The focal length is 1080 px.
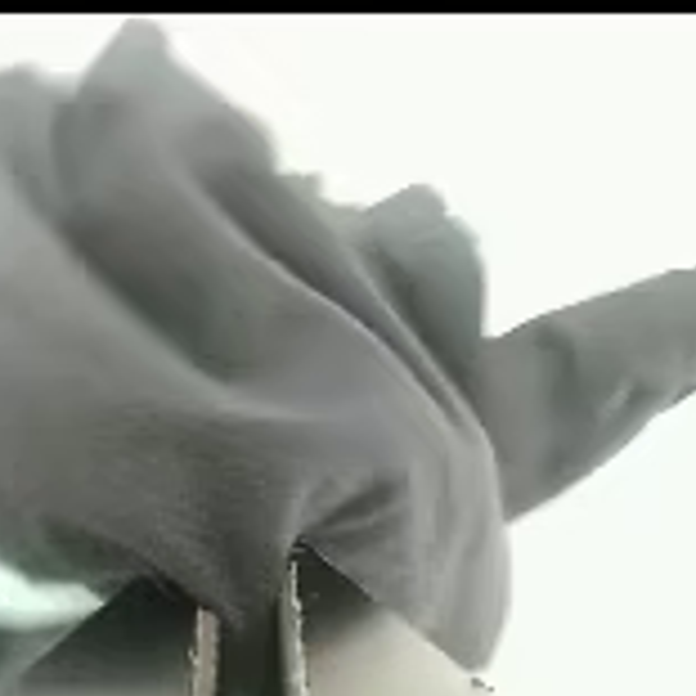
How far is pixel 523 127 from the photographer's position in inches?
20.84

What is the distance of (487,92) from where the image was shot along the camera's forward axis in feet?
1.653

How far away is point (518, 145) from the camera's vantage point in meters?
0.527

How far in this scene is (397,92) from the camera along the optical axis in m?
0.450
